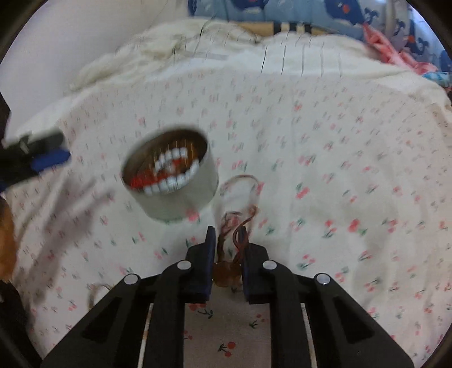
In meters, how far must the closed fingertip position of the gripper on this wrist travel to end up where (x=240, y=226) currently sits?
0.02

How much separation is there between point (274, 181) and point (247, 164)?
0.130ft

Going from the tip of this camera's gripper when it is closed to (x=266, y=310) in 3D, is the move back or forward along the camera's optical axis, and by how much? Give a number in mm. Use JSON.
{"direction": "back", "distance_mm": 25}

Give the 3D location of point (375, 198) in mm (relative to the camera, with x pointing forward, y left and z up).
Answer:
(125, -147, -8)

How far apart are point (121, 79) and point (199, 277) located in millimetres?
725

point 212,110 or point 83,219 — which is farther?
point 212,110

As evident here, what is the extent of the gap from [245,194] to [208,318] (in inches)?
4.66

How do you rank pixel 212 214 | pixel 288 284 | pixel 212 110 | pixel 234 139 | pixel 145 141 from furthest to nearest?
pixel 212 110 → pixel 234 139 → pixel 145 141 → pixel 212 214 → pixel 288 284

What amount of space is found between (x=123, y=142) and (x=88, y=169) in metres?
0.09

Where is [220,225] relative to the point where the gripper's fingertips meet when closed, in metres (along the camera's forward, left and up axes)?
(0.025, 0.007, 0.004)

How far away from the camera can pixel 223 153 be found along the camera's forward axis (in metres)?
0.21

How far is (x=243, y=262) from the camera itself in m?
0.09

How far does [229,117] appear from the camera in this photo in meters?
0.26

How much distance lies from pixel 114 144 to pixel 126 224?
171 mm

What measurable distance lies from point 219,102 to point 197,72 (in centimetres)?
20.9

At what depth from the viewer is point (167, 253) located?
142mm

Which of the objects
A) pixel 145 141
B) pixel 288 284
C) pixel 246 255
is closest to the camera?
pixel 288 284

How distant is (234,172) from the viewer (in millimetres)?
192

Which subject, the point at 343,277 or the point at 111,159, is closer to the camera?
the point at 343,277

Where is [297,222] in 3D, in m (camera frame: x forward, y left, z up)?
(0.141, -0.062, -0.028)

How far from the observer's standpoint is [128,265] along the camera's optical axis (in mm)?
137

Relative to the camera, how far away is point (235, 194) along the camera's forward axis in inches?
6.83

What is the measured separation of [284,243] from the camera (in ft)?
0.43

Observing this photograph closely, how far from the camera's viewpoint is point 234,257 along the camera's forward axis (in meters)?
0.13

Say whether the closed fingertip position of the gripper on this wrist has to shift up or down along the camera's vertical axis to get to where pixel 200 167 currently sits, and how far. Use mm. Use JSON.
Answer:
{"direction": "up", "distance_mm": 55}

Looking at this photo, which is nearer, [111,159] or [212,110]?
[111,159]

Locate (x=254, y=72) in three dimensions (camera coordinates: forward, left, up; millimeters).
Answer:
(362, -71, 295)
